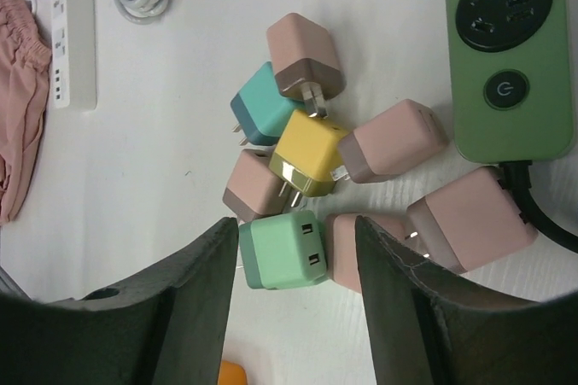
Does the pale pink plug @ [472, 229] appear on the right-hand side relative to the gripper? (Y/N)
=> Y.
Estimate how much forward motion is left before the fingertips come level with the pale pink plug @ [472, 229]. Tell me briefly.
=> Roughly 0.3 inches ahead of the tips.
